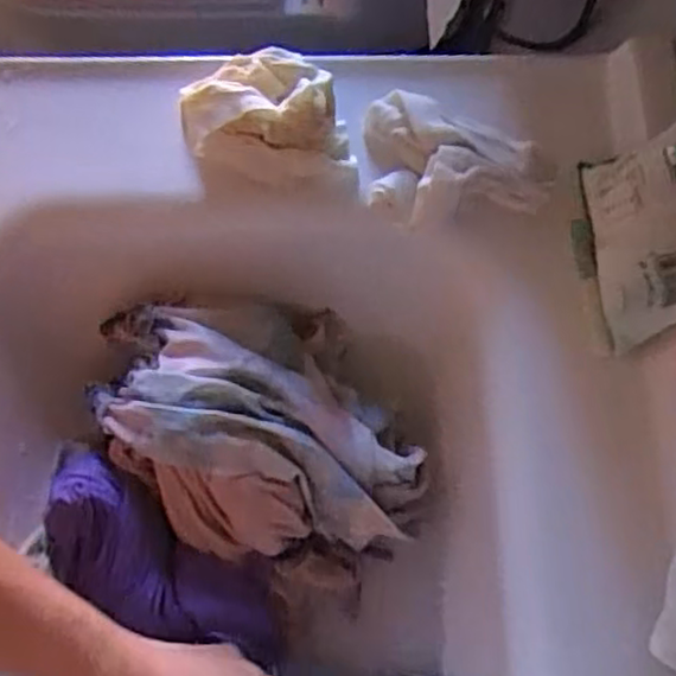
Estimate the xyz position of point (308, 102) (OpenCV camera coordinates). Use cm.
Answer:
(-1.7, -13.9, 48.0)

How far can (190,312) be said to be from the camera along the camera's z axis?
0.532 m

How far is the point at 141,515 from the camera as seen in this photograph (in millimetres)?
539

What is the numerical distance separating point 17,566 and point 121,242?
0.202 metres

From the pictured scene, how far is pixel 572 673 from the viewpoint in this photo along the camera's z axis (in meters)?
0.547

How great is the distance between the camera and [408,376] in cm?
59.4

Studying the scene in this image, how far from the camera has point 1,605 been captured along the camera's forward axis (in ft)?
1.361

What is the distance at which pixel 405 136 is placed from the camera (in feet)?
1.668

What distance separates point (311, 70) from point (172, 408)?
0.218 metres

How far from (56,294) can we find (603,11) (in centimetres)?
49.5

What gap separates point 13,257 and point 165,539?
201mm

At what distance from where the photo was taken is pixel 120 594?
0.529 meters

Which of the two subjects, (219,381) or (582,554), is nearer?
(219,381)

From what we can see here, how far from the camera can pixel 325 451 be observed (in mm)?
522

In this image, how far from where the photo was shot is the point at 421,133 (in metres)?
0.502

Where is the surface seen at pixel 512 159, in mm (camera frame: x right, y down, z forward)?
(103, -106, 492)

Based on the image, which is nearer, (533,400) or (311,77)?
(311,77)

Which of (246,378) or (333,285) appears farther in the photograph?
(333,285)

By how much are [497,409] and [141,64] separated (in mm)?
332

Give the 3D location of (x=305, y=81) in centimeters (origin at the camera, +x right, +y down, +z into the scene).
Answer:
(-1.9, -15.1, 47.9)

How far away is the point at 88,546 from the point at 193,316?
6.10 inches
